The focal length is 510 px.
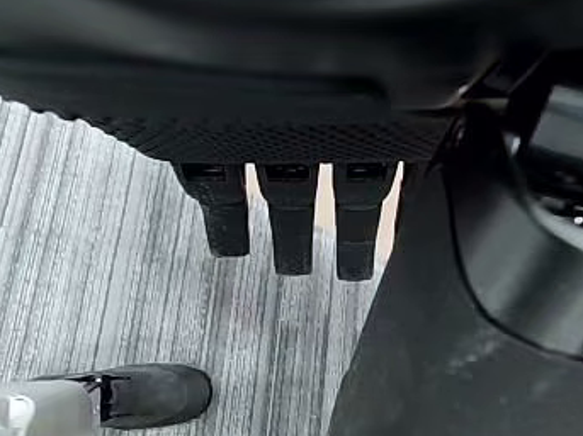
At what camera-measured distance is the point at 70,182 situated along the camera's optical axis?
60.4cm

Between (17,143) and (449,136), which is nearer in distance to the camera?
(449,136)

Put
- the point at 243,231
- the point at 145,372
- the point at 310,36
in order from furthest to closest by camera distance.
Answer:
1. the point at 145,372
2. the point at 243,231
3. the point at 310,36

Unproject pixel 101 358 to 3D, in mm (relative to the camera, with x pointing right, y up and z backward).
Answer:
(-199, -150, -557)

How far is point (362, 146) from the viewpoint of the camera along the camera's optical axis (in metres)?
0.088

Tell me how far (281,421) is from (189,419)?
102 mm

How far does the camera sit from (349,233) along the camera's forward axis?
0.160 metres

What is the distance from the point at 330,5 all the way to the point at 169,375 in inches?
20.42

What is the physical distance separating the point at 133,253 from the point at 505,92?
571 millimetres

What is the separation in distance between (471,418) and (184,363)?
54.2 centimetres

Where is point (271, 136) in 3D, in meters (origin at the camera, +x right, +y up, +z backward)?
(-0.003, 0.013, -0.085)

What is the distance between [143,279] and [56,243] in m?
0.098

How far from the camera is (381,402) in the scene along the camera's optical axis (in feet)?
0.245

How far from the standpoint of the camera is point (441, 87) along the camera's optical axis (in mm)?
60

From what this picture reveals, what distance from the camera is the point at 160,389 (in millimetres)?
501

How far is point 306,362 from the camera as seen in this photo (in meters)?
0.596

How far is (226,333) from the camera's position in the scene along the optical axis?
0.586 meters

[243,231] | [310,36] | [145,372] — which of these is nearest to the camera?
[310,36]

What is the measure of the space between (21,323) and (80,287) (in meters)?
0.065

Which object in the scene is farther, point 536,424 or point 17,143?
point 17,143

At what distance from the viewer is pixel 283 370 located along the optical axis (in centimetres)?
58.8

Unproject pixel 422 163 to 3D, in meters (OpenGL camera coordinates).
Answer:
(0.023, 0.009, -0.088)

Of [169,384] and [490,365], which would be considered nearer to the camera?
[490,365]
